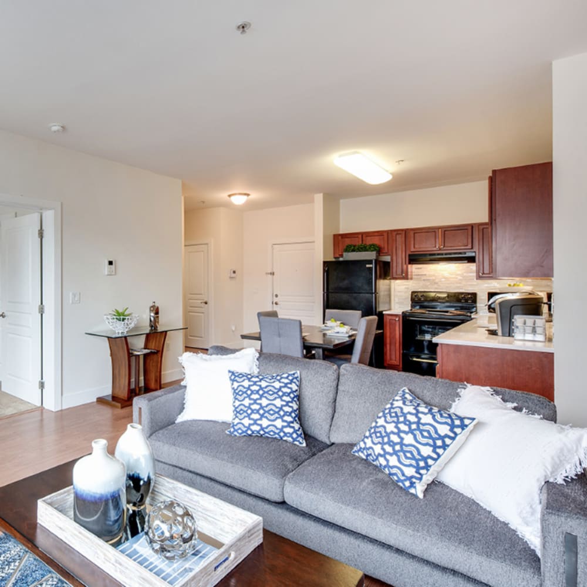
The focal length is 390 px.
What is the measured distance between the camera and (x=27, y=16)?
6.40ft

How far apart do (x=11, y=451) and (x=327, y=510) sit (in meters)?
2.68

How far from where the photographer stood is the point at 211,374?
2.35 m

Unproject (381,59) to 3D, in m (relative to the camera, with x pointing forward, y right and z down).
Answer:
(2.38, 0.53, -1.42)

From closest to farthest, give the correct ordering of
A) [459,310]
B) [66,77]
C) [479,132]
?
1. [66,77]
2. [479,132]
3. [459,310]

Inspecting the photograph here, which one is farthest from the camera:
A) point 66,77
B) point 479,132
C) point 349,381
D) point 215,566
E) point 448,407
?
point 479,132

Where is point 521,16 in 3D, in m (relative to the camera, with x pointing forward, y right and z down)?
(2.01, 1.17, -1.42)

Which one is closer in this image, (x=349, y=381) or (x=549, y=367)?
(x=349, y=381)

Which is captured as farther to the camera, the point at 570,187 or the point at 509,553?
the point at 570,187

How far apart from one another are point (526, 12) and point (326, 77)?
113cm

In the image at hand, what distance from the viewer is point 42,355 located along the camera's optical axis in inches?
156

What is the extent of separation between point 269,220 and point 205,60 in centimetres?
475

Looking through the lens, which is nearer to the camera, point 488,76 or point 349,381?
point 349,381

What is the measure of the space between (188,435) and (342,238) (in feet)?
15.2

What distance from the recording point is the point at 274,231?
706cm

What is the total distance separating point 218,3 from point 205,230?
17.4 ft

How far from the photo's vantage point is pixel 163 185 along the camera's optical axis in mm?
4895

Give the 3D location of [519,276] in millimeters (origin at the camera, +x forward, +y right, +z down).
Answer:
(2938, 1696, -125)

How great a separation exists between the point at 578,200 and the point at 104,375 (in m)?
4.51

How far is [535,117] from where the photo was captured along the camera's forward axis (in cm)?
328

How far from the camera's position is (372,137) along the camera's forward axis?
12.0 ft

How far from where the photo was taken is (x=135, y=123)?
128 inches

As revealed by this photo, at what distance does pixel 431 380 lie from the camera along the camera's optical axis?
1936 mm
